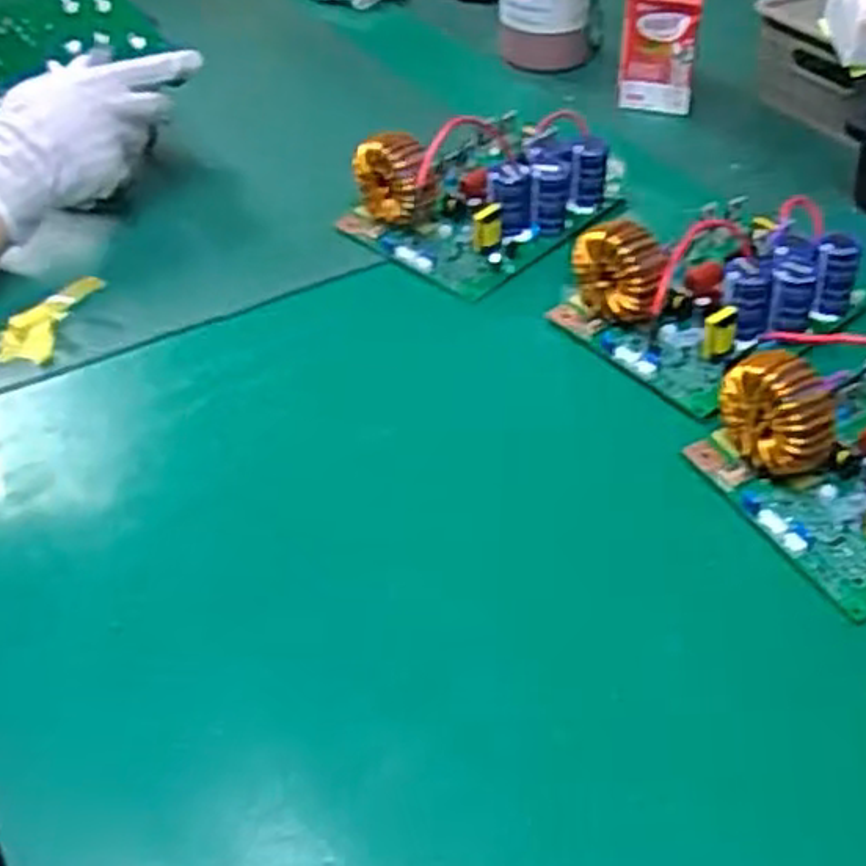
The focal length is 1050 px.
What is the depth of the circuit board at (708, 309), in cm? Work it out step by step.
Edges: (558, 305), (865, 303)
Physical size ≈ 20.7 cm
Size in the image = √((865 - 558)² + (305 - 303)²) = 307 px
Depth = focal length × physical size / size in the image = 1050 × 20.7 / 307 = 70.8 cm
